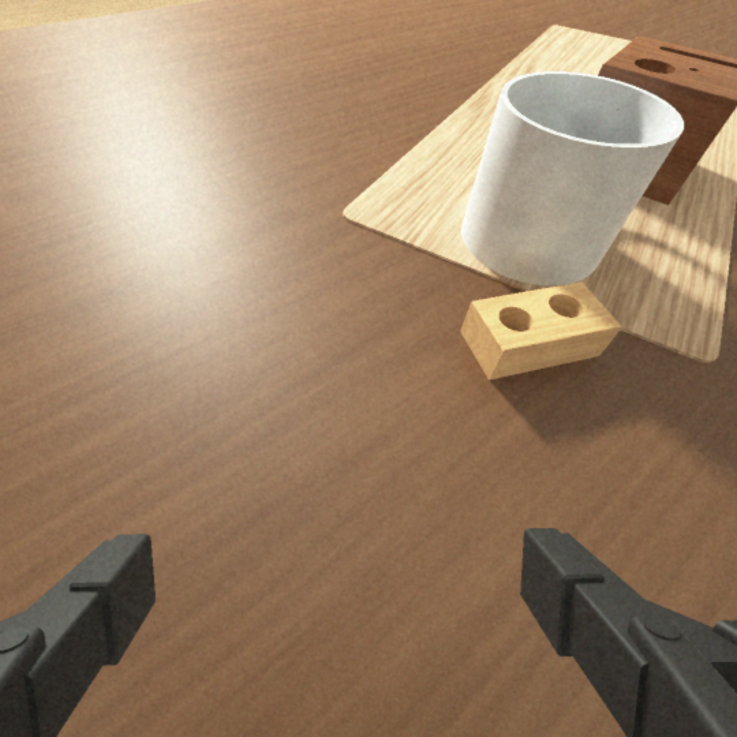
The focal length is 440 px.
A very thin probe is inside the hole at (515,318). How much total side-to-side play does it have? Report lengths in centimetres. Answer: 1.7 cm
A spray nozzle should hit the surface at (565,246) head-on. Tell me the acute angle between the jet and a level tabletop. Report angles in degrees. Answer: 0 degrees
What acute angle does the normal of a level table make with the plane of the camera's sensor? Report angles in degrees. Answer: 52 degrees
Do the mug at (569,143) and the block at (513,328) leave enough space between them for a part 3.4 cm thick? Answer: Nope
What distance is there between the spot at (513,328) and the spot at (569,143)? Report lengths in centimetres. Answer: 9.0 cm
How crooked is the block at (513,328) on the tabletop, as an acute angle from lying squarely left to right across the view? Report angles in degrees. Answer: 18 degrees
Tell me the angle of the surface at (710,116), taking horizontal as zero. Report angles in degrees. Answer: 90 degrees
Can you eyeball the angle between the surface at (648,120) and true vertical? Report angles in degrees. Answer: 0 degrees
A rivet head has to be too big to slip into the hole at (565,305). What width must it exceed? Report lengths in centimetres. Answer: 1.7 cm
